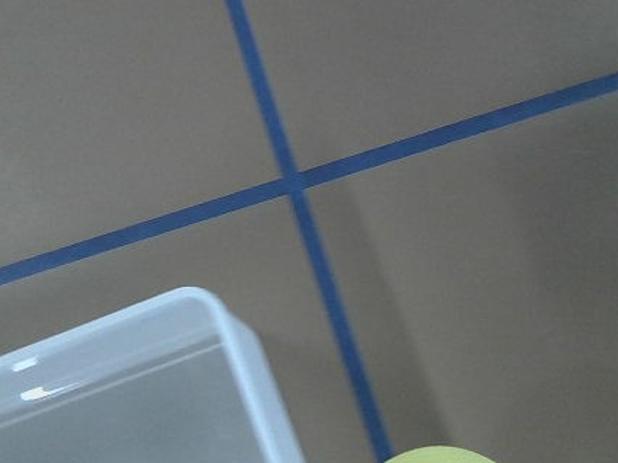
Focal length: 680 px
**Question:** Would you say point column 327, row 105 sits under 0.53 metres away from the camera?
**Answer:** yes

**Question:** What's the length of the vector from point column 349, row 251 to point column 327, row 105? Report lengths in meters.
**Answer:** 0.083

**Question:** Check whether the distance from the camera to point column 115, row 255 exceeds 0.2 metres.
**Answer:** yes

**Question:** What's the distance to point column 292, row 45 from the camera position? Report lengths in meters.
**Answer:** 0.391

**Question:** Can you tell if point column 349, row 251 is more than 0.2 metres away from the camera?
**Answer:** yes

**Question:** Checking: how far is point column 45, row 393 from my camera right now? Report lengths in meters.
**Answer:** 0.371

**Question:** Distance between point column 292, row 45 and point column 45, row 393 please
Report lengths in meters.
**Answer:** 0.239

**Question:** What depth would a depth sensor at the camera report for point column 477, row 339? Report lengths in meters.
**Answer:** 0.350

